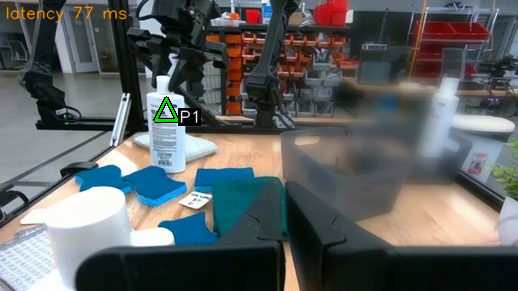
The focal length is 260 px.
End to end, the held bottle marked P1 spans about 17.4cm.
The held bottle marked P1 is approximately 6.3cm in width.
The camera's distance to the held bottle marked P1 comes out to 44.4cm.
